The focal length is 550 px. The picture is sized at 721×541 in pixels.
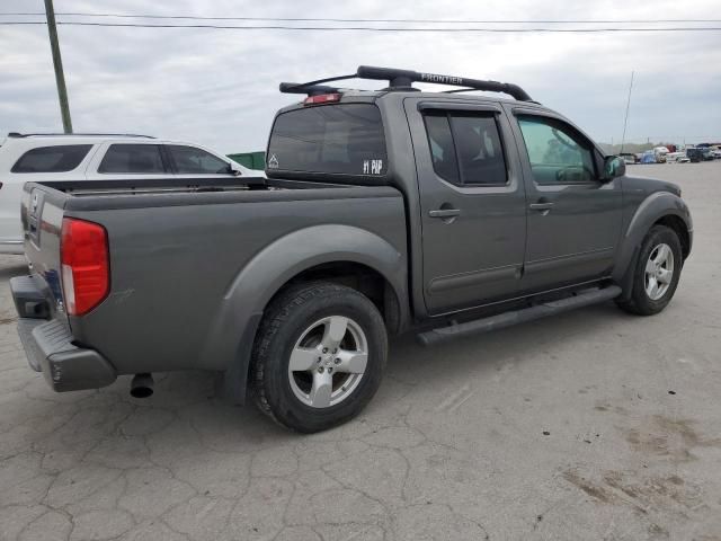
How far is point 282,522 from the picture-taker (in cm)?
225

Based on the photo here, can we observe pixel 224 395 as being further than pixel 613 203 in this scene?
No

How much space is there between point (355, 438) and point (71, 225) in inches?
67.3

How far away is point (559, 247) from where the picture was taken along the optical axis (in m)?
3.96

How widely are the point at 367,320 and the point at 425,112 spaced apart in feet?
4.42

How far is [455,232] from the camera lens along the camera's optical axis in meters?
3.34

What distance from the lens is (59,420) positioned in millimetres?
3137

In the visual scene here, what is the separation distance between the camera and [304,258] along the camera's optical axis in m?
2.74

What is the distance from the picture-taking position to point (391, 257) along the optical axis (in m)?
3.08

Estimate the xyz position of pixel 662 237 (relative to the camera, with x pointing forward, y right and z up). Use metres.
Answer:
(4.73, 2.60, 0.29)

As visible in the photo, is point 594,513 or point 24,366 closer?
point 594,513

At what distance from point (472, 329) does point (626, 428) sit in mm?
1012

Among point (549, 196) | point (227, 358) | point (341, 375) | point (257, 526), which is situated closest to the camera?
point (257, 526)

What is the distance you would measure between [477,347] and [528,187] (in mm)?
1285

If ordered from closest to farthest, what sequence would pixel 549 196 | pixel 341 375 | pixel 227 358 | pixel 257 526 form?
pixel 257 526 < pixel 227 358 < pixel 341 375 < pixel 549 196

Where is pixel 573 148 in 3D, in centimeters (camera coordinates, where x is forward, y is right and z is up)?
(420, 163, 93)

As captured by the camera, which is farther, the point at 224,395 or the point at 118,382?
the point at 118,382

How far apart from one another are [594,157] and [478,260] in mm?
1553

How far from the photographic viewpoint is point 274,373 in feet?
8.91

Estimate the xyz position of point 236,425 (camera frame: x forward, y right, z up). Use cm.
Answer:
(309, -70, -87)

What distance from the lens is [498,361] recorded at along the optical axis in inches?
156

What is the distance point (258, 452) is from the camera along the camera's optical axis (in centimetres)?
279

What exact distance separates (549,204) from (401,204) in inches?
50.2
